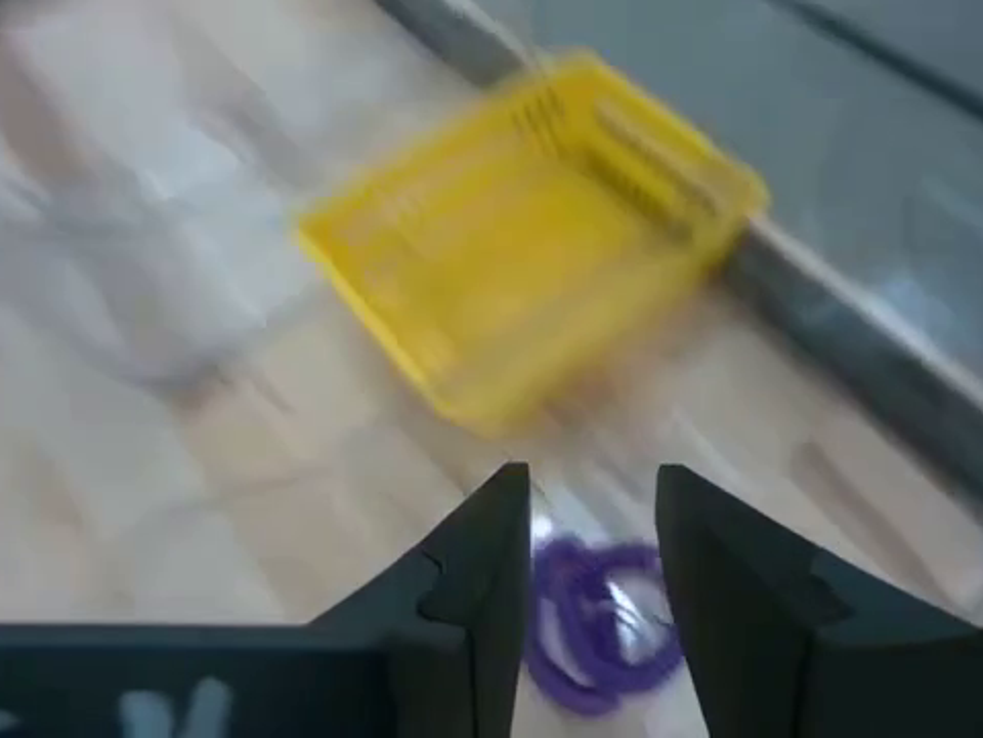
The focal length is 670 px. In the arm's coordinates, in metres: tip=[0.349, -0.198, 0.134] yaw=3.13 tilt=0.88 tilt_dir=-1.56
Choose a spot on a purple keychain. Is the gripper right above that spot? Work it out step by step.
Purple keychain: at (578, 613)
Where the gripper would land: (570, 628)
Offset right in the picture ≈ 0.003 m
Offset up in the picture ≈ 0.004 m
Picture right, in the arm's axes = (cos(yaw), sin(yaw)) = (cos(3.13), sin(3.13)) = (-1.000, 0.012)
Picture up, in the arm's axes = (-sin(yaw), cos(yaw)) = (-0.012, -1.000)
Move = offset right × picture right + offset up × picture up = 0.003 × (-1.000, 0.012) + 0.004 × (-0.012, -1.000) = (-0.003, -0.004) m
New position = tip + move = (0.349, -0.198) + (-0.003, -0.004) = (0.346, -0.202) m
Distance to move = √((-0.003)² + (-0.004)²) = 0.005 m
Lined up (within 0.02 m)? 0.005 < 0.02, so yes
